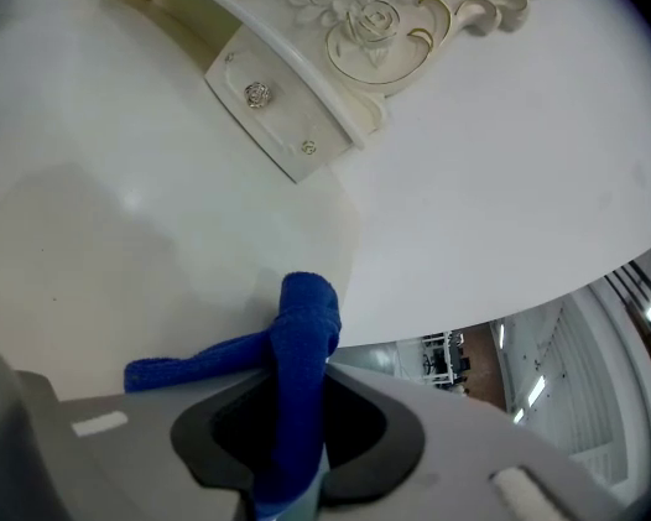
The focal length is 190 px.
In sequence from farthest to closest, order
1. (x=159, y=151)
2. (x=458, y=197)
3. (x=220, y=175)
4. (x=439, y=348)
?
(x=439, y=348) → (x=458, y=197) → (x=220, y=175) → (x=159, y=151)

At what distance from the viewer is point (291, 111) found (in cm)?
14.2

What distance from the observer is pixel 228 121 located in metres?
0.149

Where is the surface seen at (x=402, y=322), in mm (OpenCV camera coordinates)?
(212, 165, 480)

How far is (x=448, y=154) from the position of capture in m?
0.226

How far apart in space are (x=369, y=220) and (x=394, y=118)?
162mm

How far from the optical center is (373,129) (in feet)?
0.747

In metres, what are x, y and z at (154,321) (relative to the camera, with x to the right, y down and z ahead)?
(-0.081, 0.029, 0.065)

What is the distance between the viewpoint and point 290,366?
8.1 cm

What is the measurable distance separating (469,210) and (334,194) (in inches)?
8.72

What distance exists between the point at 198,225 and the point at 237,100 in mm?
141

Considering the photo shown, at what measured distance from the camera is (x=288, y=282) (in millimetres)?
107

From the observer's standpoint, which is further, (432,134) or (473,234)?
(473,234)

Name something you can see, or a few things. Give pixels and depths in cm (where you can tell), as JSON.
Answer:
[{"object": "cream tabletop", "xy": [90, 262]}, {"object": "blue cloth", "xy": [300, 350], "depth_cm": 8.6}]

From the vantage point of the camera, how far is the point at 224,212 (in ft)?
0.393

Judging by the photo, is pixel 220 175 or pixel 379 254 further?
pixel 379 254

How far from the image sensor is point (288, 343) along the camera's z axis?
0.290ft

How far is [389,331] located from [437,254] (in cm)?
28.7
